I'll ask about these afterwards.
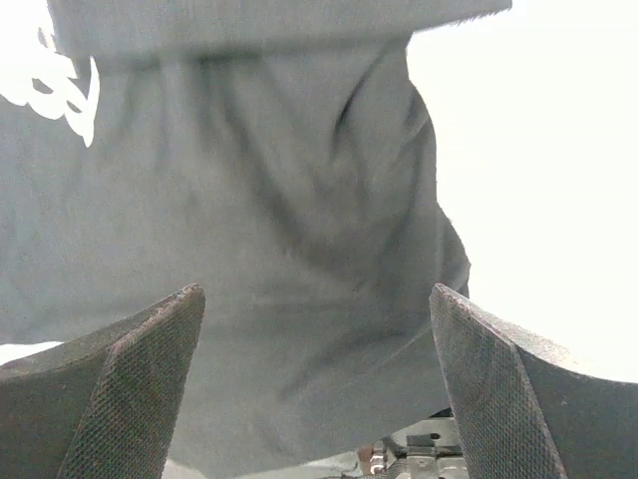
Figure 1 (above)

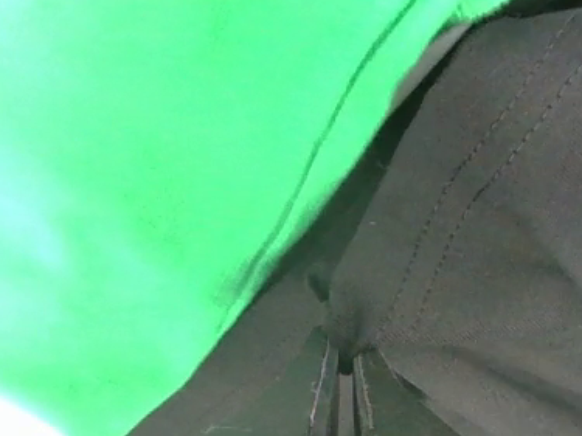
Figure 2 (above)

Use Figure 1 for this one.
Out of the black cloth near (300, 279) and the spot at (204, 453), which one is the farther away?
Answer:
spot at (204, 453)
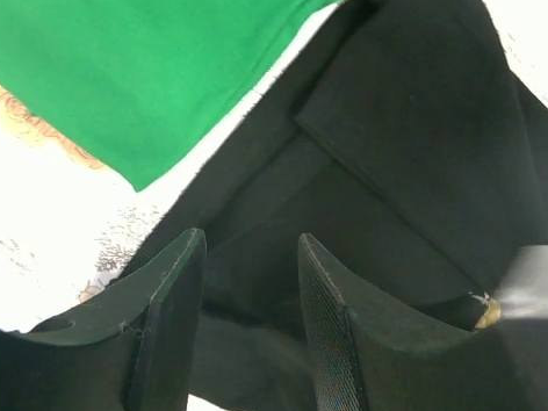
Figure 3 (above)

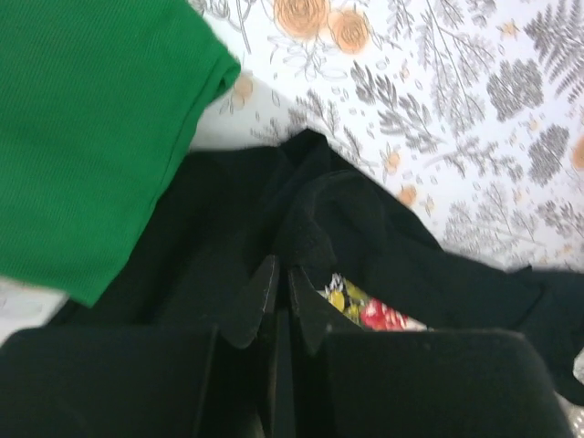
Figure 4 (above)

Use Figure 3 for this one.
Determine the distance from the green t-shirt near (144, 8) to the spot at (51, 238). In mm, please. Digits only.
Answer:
148
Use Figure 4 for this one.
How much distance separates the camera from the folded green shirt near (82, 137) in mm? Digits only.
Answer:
192
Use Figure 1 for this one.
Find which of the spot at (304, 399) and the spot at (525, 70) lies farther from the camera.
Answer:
spot at (304, 399)
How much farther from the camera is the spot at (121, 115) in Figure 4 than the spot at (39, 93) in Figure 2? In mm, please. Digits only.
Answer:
59
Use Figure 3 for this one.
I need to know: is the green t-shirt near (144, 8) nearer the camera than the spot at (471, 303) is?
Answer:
yes
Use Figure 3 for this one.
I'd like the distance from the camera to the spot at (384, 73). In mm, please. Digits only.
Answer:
271
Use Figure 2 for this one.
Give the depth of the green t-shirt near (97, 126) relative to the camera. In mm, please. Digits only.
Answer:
137
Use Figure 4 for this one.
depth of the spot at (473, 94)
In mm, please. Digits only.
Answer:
307
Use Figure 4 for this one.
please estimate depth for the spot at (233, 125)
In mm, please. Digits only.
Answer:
241
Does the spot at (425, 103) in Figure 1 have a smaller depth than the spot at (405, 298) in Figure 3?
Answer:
yes
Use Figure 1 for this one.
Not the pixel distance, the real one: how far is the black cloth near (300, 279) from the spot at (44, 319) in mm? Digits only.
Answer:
173
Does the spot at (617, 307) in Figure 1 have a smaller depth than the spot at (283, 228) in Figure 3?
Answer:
yes
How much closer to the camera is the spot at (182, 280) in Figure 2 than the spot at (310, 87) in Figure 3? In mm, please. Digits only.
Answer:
121
